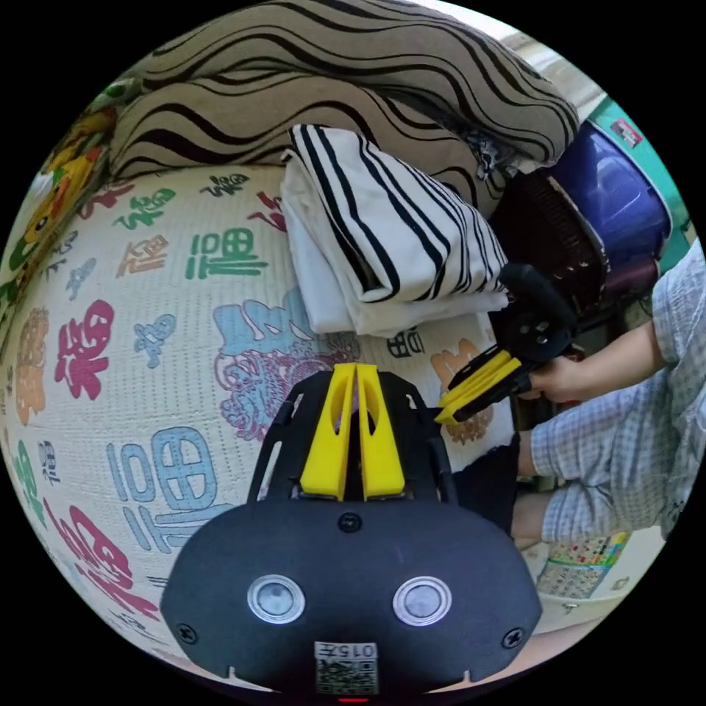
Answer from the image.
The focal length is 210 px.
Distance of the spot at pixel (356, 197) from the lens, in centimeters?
14.0 centimeters.
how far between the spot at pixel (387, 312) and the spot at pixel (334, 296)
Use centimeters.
5.3 centimeters.
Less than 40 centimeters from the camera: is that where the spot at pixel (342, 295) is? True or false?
True.
